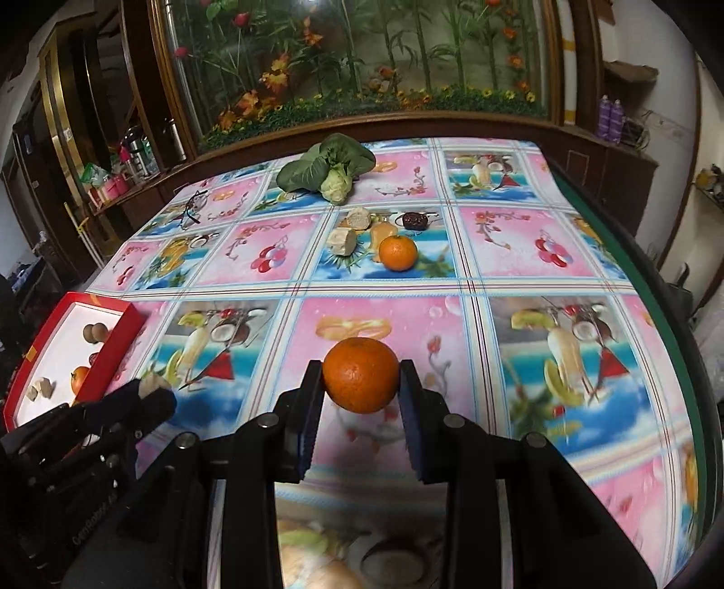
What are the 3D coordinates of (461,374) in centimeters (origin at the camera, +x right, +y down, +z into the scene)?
(6.1, 4.5, 15.3)

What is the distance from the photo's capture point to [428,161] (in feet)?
1.185

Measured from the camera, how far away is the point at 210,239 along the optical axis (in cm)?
33.2

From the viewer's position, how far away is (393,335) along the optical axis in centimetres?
18.1

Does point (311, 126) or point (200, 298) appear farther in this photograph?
point (311, 126)

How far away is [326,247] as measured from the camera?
26.6 centimetres

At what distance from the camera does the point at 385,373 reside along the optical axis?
0.318 feet

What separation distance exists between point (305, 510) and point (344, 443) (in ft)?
0.143

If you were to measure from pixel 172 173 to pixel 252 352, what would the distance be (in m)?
1.419

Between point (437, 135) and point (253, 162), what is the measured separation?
81.2 cm

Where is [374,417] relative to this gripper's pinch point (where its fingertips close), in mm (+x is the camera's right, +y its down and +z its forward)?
(8, 28, 15)

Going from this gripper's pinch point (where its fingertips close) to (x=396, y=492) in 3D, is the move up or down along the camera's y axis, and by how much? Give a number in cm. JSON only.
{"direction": "down", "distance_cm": 5.8}

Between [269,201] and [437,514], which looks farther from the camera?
[269,201]

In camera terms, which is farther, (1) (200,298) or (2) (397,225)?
(2) (397,225)

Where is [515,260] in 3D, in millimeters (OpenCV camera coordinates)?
(137, -34, 215)

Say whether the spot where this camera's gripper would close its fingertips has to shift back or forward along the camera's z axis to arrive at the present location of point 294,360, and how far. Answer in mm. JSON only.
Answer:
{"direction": "forward", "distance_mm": 49}

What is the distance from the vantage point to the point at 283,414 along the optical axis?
0.076 metres

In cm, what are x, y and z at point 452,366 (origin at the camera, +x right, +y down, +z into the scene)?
(5.6, 4.1, 15.8)

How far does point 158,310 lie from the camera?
0.243 meters

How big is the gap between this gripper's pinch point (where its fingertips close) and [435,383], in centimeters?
5.1

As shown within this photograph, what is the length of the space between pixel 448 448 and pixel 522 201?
0.330m

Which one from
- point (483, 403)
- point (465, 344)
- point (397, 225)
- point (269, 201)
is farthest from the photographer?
point (269, 201)

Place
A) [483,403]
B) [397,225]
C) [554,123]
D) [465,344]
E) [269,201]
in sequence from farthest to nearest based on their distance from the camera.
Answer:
[554,123] > [269,201] > [397,225] > [465,344] > [483,403]

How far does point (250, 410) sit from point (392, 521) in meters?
0.106

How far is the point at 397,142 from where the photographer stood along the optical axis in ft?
1.299

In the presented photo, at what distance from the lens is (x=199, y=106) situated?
970mm

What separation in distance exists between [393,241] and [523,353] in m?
0.127
